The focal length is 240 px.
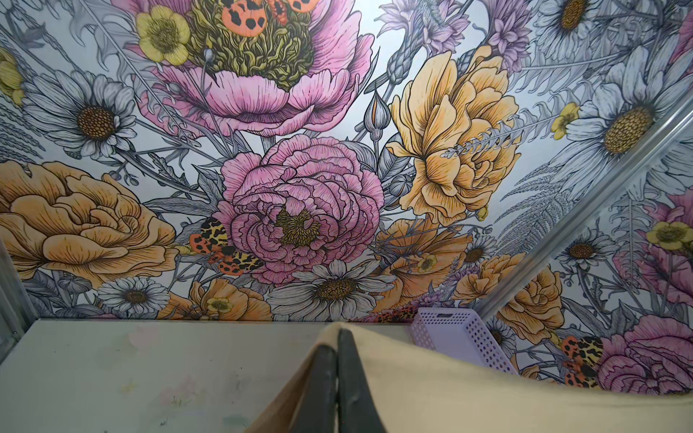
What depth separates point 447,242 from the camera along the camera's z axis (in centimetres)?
63.4

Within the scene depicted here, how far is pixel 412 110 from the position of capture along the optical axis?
1.389ft

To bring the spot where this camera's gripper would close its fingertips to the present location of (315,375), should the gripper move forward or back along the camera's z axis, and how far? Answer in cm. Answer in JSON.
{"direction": "back", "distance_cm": 2.3}

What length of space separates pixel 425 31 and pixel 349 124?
0.544 feet

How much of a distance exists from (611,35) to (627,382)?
677 millimetres

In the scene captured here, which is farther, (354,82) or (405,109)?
(405,109)

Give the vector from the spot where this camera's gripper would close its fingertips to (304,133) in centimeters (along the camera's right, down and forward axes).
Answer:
(-5.6, -16.9, 31.2)

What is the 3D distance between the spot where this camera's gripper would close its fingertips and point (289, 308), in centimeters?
60.5

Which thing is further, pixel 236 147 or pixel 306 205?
pixel 306 205

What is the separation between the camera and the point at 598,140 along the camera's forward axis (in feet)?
1.783

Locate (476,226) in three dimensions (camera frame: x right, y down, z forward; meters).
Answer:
(0.354, 0.041, 0.621)

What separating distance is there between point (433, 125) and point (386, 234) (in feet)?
0.796

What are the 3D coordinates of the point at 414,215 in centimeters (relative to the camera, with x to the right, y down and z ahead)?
(17.5, 1.5, 55.9)

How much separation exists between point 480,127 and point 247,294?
0.611 metres

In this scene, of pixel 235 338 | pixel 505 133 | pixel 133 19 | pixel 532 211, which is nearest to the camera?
pixel 133 19

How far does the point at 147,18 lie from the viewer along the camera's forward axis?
0.292m

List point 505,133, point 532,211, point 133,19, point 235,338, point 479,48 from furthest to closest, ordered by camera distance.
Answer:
point 532,211
point 235,338
point 505,133
point 479,48
point 133,19

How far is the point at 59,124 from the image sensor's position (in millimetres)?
330

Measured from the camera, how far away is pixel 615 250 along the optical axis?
1.947ft

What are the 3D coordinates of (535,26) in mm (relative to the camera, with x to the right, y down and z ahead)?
(317, -273, 388)

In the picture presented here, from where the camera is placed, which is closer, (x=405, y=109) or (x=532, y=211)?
(x=405, y=109)

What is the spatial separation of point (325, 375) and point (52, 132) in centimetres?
49.1

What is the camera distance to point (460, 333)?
2.774 feet

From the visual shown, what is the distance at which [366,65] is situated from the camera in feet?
1.215

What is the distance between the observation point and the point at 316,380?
6.9 cm

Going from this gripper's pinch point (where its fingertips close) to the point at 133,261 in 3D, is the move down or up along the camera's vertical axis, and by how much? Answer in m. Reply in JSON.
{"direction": "down", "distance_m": 0.045}

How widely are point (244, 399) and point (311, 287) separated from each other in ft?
0.819
